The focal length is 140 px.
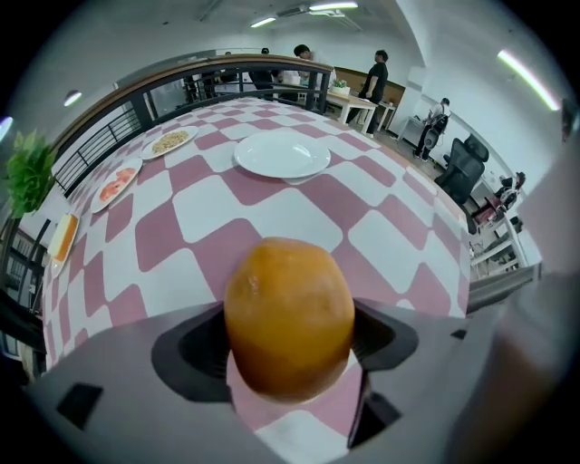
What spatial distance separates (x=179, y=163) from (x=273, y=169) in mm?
173

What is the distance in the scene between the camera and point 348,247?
135 millimetres

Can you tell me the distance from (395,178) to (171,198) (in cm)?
37.5

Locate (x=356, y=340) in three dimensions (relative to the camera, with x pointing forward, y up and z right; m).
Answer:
(0.078, -0.077, 0.047)

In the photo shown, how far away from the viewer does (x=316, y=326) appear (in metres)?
0.069

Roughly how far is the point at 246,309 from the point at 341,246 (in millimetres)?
104

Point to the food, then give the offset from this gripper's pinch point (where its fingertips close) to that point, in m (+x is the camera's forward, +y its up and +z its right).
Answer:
(288, 314), offset (-0.041, 0.009, -0.009)

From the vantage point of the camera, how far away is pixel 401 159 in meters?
0.270

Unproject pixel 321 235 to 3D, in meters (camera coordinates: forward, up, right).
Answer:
(0.140, -0.002, 0.031)

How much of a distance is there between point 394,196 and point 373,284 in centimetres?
15.7

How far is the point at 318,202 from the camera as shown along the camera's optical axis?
0.161 metres

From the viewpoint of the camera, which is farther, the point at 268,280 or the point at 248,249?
the point at 248,249

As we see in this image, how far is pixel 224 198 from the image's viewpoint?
15.2 cm

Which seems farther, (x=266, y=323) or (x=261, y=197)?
(x=261, y=197)

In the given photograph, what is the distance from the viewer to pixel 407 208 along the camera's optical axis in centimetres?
17.7

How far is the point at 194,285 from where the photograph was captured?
0.103 m

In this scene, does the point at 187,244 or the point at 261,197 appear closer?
the point at 187,244

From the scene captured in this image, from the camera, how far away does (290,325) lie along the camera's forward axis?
68 millimetres
